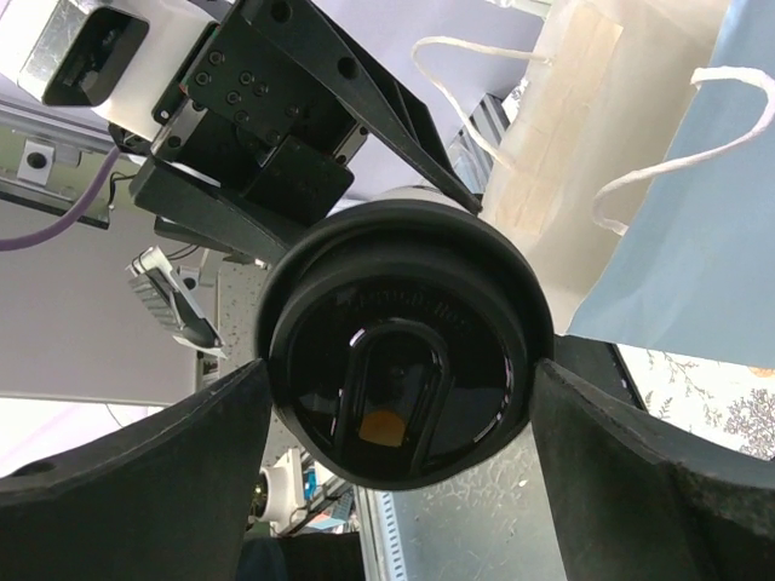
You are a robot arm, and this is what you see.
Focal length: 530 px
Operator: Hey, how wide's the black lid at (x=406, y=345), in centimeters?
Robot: 7.7
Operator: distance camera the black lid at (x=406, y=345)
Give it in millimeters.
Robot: 138
